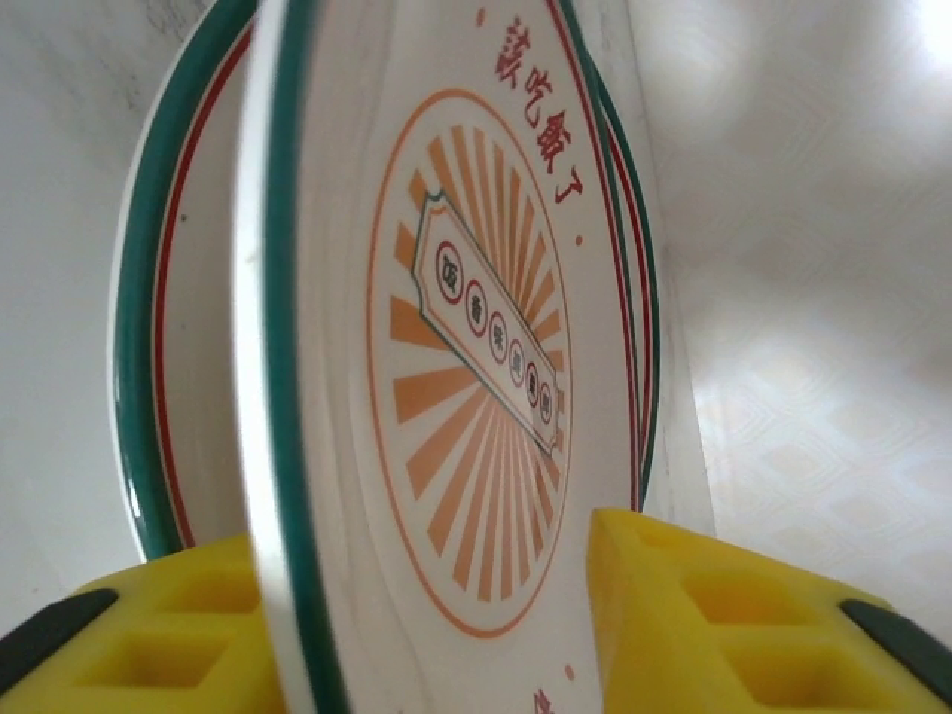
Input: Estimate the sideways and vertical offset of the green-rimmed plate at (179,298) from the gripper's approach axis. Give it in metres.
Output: Shift 0.04 metres left and 0.04 metres up.
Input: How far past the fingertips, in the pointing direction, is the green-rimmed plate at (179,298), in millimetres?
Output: Something like 7 millimetres.
